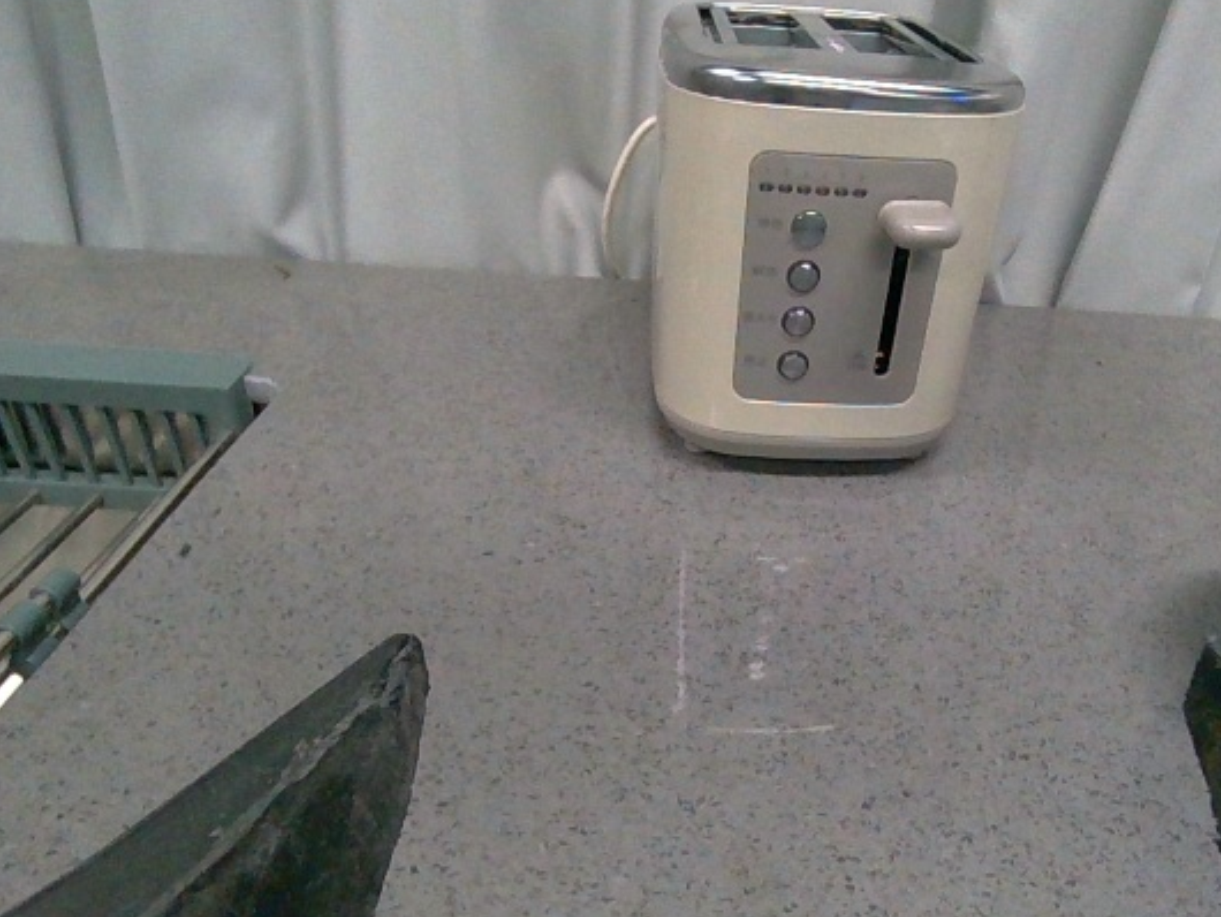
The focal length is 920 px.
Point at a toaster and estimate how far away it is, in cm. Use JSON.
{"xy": [835, 139], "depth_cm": 37.4}
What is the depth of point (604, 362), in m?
0.566
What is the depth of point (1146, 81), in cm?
58.9
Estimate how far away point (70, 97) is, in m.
0.641
